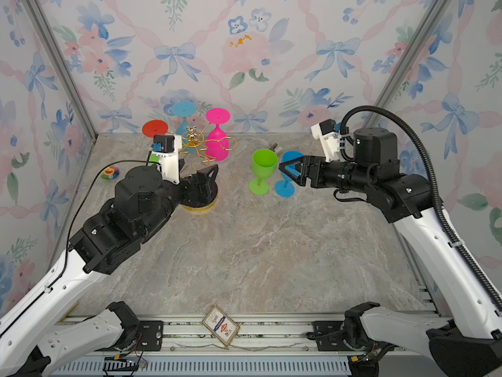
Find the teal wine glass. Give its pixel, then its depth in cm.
(183, 110), 88.1 cm
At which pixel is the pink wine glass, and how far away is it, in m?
(217, 140), 0.809 m
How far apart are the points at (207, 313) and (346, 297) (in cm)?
40.9
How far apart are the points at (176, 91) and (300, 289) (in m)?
0.811
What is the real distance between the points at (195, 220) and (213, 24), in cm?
65.3
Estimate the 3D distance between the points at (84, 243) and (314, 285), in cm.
69.5
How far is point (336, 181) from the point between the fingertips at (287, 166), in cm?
13.1
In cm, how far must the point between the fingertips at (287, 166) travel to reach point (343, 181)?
14.4
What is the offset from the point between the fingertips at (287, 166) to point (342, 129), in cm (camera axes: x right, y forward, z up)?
8.6, -9.8, 7.8
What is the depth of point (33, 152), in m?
0.857
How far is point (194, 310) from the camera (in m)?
0.804
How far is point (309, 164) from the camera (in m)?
0.586
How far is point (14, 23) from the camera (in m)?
0.785
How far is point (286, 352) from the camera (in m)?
0.742
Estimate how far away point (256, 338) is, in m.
0.772
